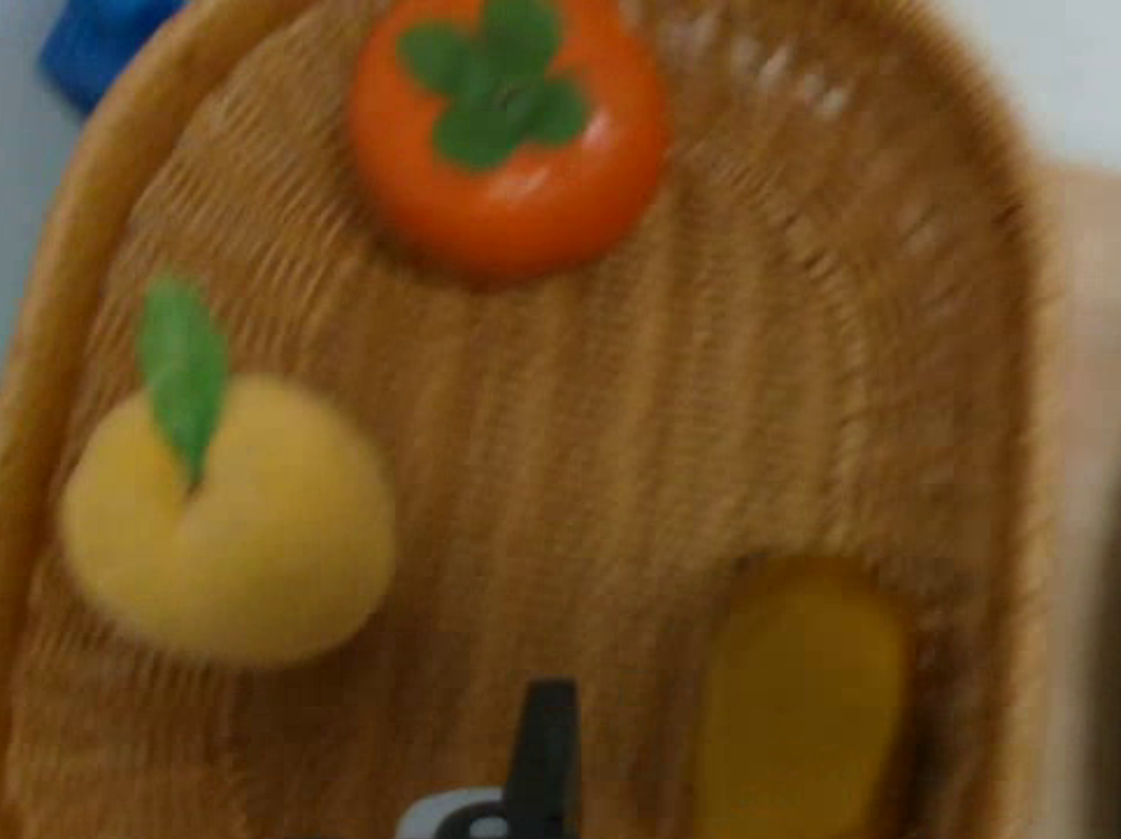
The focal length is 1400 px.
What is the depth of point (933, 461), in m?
0.39
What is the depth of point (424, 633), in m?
0.40
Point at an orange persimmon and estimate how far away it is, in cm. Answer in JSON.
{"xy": [512, 126], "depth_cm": 38.5}
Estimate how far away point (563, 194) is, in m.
0.39
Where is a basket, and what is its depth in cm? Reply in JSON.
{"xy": [608, 463], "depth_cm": 41.1}
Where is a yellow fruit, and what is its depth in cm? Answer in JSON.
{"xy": [229, 545], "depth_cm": 34.3}
